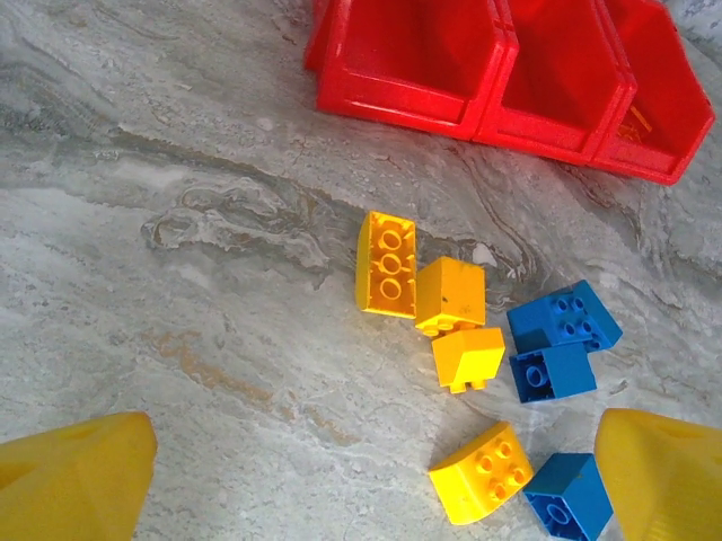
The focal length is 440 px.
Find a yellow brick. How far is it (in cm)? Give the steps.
Location: (387, 237)
Opposite edges: (357, 265), (415, 265)
Span in the image = 415 − 357 = 58 px
Physical span ≈ 3.6 cm
Depth = focal length × physical span ÷ span in the image = 440 × 3.6 ÷ 58 = 27.3 cm
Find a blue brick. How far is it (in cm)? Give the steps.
Location: (553, 372)
Opposite edges: (515, 381), (589, 365)
Span in the image = √((589 − 515)² + (381 − 365)²) = 76 px
Physical span ≈ 4.8 cm
Depth = focal length × physical span ÷ span in the image = 440 × 4.8 ÷ 76 = 27.8 cm
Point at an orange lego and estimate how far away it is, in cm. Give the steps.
Location: (490, 468)
Opposite edges: (442, 503), (521, 449)
Span in the image = √((521 − 442)² + (503 − 449)²) = 96 px
Physical span ≈ 5.6 cm
Depth = focal length × physical span ÷ span in the image = 440 × 5.6 ÷ 96 = 25.7 cm
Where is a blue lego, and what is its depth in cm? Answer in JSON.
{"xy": [570, 316], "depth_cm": 29.0}
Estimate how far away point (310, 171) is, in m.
0.29
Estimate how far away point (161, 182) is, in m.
0.25
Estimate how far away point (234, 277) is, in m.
0.25
